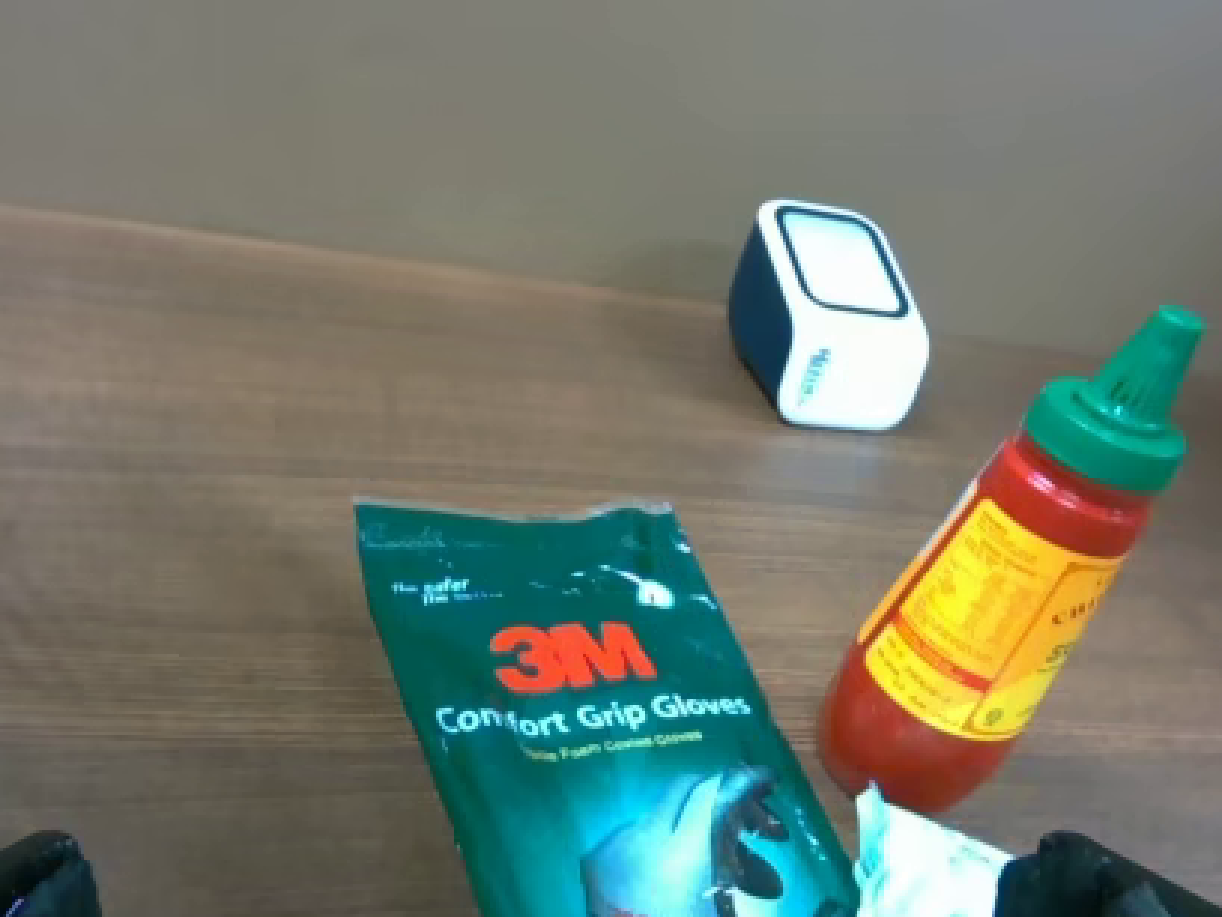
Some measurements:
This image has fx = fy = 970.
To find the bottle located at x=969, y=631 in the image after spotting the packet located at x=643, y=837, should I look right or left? right
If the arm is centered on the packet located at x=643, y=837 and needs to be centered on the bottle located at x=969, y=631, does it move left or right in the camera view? right
